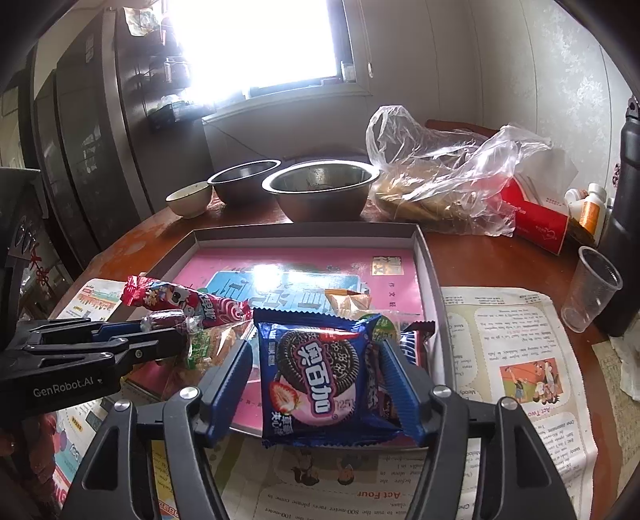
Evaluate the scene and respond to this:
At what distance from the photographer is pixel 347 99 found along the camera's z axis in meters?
0.979

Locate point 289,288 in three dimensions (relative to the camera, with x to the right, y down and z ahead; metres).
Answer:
(-0.028, 0.008, 0.242)

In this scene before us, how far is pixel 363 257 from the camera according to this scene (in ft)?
0.875

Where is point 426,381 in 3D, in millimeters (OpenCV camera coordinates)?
(41, 38, 80)

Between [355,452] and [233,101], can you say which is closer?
[355,452]

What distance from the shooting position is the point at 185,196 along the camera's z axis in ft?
1.399

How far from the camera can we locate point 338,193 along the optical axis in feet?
0.939

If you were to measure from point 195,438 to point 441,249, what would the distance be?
311mm

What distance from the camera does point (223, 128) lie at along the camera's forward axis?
43.29 inches

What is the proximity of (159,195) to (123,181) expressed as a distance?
204mm

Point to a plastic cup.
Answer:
(592,287)

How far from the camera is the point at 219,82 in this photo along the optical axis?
97.1cm

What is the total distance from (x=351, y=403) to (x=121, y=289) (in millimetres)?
390

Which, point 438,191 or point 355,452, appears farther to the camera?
point 438,191

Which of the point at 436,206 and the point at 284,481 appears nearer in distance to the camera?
the point at 284,481

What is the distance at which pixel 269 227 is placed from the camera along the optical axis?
29.7 centimetres

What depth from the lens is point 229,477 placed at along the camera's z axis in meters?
0.114

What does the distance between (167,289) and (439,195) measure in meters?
0.285

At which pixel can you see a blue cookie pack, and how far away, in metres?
[315, 367], 0.105 metres
